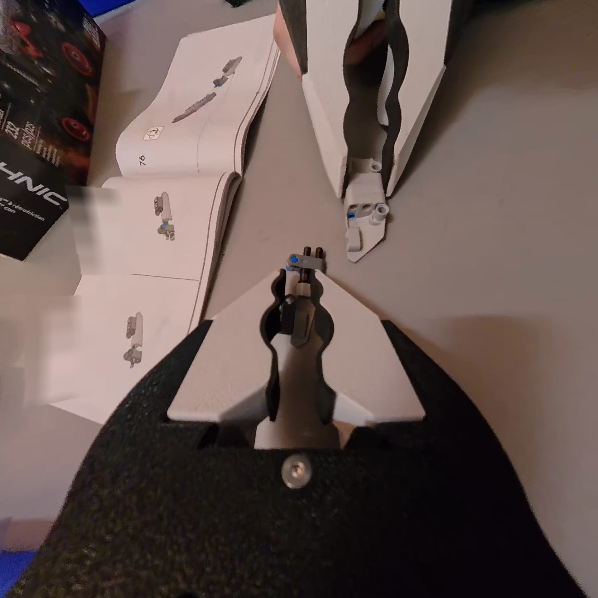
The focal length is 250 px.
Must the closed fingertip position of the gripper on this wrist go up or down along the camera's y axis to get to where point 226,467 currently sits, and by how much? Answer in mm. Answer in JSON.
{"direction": "down", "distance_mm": 48}

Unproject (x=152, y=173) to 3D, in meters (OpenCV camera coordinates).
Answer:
(-0.130, -0.111, 0.222)

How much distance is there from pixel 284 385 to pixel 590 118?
0.233m

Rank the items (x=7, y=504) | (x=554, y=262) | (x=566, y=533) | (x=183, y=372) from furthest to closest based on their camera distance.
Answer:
(x=7, y=504), (x=554, y=262), (x=566, y=533), (x=183, y=372)

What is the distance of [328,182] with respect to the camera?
179mm

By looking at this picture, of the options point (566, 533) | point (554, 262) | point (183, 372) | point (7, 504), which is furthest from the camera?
point (7, 504)

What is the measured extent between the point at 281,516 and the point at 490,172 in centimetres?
19.6

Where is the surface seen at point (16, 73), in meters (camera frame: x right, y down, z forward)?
(-0.240, -0.191, 0.213)

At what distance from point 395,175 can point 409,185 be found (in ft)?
0.060

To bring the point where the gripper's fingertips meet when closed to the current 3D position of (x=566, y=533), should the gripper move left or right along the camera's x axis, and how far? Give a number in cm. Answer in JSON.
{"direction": "right", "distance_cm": 10.7}

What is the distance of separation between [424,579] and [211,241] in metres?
0.182

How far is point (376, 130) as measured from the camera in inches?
7.11

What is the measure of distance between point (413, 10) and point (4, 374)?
14.39 inches

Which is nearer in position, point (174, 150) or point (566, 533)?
point (566, 533)

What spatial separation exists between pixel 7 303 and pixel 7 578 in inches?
8.22

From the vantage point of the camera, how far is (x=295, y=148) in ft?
0.643

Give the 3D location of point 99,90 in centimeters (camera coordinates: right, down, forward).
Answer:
(-23.8, -24.8, 29.8)

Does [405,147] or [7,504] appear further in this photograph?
[7,504]

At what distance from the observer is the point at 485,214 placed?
0.144 m

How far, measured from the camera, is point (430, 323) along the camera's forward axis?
0.446 feet

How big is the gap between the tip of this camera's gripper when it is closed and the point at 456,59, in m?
0.195

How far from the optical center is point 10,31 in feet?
0.710

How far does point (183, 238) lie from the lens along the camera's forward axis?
0.607 feet

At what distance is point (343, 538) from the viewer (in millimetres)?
42

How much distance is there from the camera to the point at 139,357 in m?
0.174

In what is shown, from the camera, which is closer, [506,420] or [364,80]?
[506,420]

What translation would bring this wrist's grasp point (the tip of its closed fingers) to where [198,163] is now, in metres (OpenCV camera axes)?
(-0.083, -0.098, 0.054)
